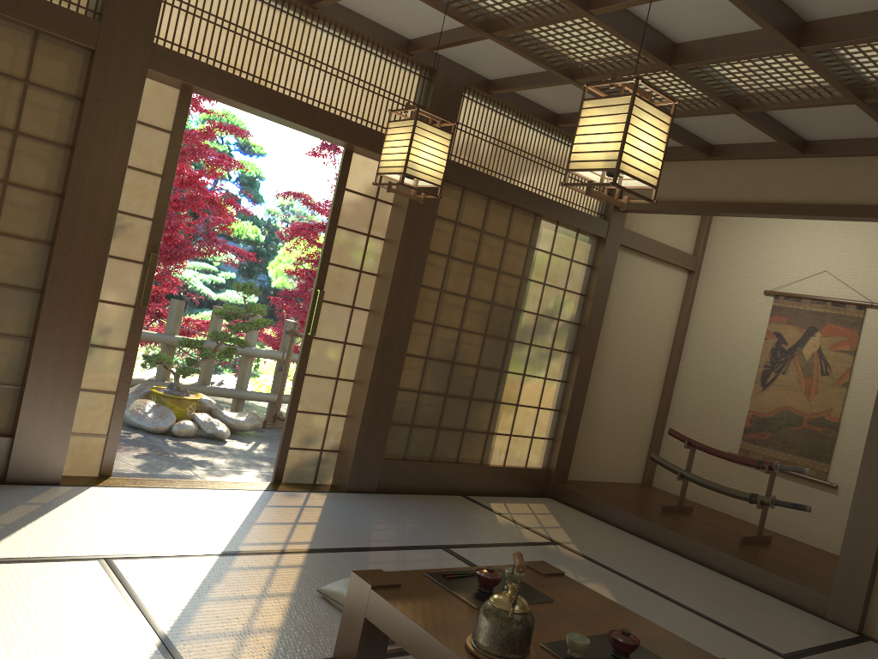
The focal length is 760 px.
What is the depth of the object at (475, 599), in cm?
283.7
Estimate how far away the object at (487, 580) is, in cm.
278.4
